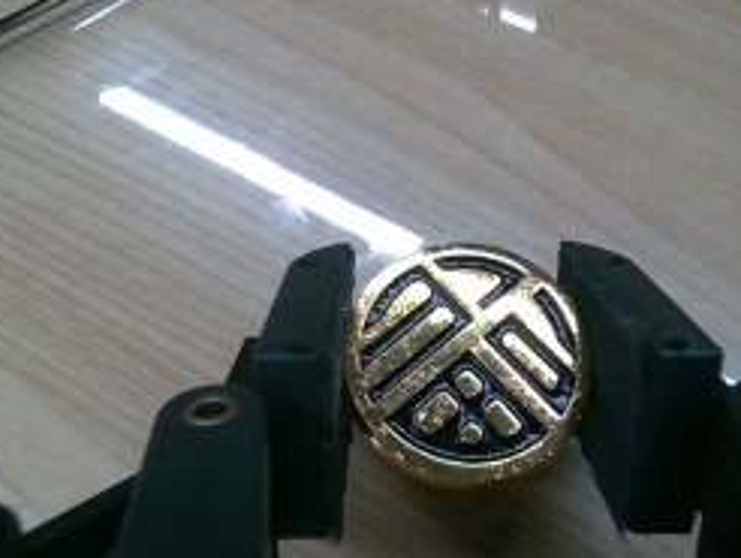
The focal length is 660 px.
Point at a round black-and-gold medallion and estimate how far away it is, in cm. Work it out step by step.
Pixel: (465, 342)
Edge pixels: (466, 245), (466, 487)
Size in pixels = 487 - 245 = 242 px
Real size ≈ 3.1 cm
Distance from the camera = focal length × real size / size in pixels = 660 × 3.1 / 242 = 8.5 cm
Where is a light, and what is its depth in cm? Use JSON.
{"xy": [390, 239], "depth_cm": 12.7}
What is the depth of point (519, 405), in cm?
8.2
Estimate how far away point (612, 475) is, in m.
0.08
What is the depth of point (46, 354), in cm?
11.6
